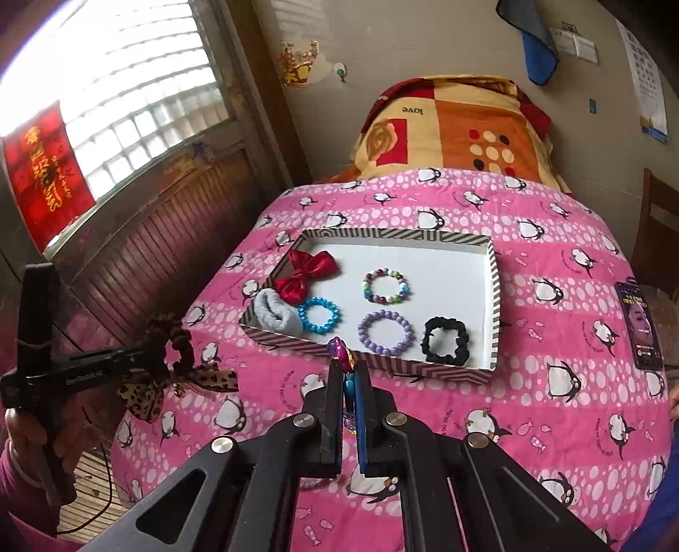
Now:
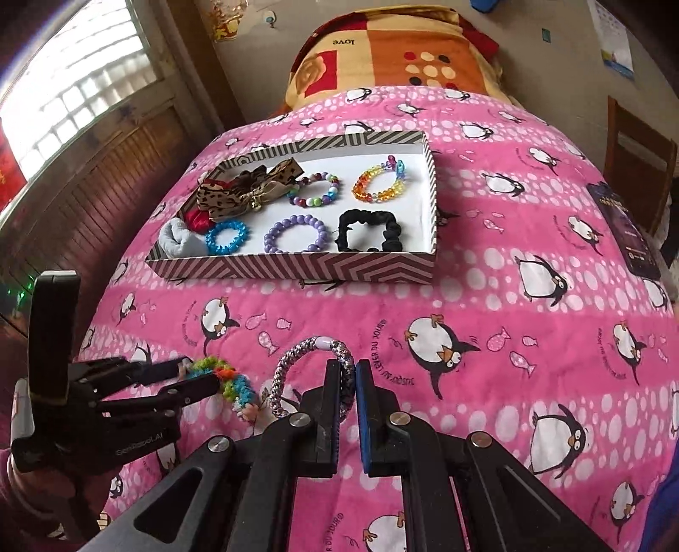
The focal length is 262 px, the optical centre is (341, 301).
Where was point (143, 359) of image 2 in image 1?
[235, 412]
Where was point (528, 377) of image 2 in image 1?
[541, 453]
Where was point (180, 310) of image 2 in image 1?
[276, 375]
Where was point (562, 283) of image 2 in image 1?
[577, 384]
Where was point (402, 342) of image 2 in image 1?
[463, 426]
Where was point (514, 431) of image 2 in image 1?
hidden
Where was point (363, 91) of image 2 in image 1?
[433, 173]
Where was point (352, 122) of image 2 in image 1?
[424, 209]
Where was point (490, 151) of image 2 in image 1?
[540, 253]
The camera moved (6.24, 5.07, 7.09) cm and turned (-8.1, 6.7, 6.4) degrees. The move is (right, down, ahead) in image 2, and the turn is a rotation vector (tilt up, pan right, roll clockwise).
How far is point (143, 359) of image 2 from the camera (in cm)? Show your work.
Same point in image 1: (235, 412)
Lens distortion: too large to triangulate
Estimated depth ≈ 22.0 cm
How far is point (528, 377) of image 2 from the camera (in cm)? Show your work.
Same point in image 1: (541, 453)
Lens distortion: too large to triangulate
Estimated depth ≈ 13.9 cm
